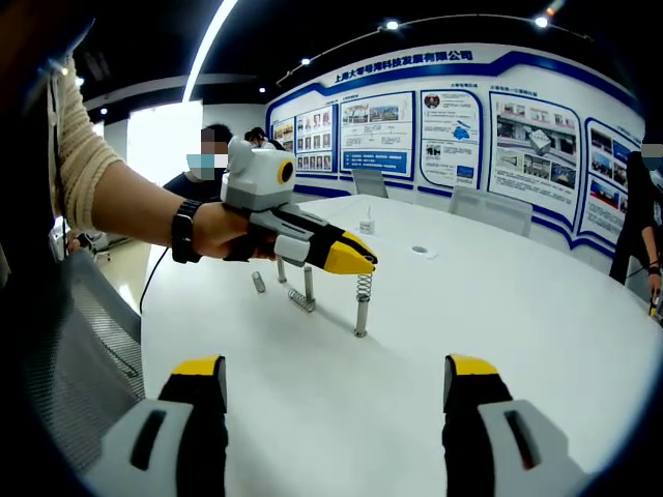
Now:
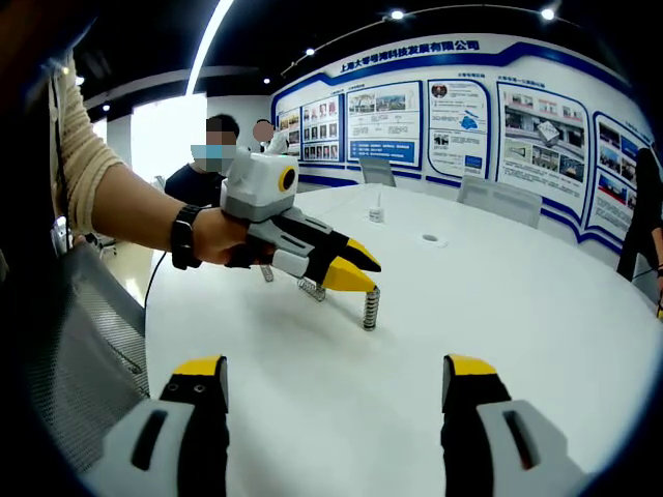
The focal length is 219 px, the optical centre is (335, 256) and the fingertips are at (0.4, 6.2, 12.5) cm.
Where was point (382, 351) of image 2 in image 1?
[376, 358]
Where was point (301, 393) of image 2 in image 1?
[296, 398]
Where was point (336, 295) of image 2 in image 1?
[326, 301]
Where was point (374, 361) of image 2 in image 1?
[368, 369]
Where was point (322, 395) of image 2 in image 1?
[316, 399]
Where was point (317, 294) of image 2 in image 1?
[307, 305]
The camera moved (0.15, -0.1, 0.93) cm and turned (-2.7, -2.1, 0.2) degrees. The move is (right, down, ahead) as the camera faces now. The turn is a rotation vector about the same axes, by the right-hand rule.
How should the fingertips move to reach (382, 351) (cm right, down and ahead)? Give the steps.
In image 1: (376, 358)
Lens distortion: small
With the camera's turn undone = (376, 358) rotated by (2.7, 2.1, -0.2) degrees = (384, 346)
Disparity in y = 346 - 351 = -5 px, too small to triangulate
Depth ≈ 21.6 cm
Right of the camera ≈ 5.1 cm
Down from the camera ≈ 10.2 cm
From the fingertips = (right, down, depth) - fingertips = (5.1, 10.2, 21.6) - (0.4, 6.2, 12.5) = (4.7, 4.0, 9.1) cm
Between the fingers? no
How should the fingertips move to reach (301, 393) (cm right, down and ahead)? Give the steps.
In image 1: (296, 398)
Lens distortion: too large to triangulate
Depth ≈ 17.0 cm
Right of the camera ≈ -3.1 cm
Down from the camera ≈ 12.6 cm
From the fingertips = (right, down, depth) - fingertips = (-3.1, 12.6, 17.0) - (0.4, 6.2, 12.5) = (-3.5, 6.4, 4.5) cm
Between the fingers? no
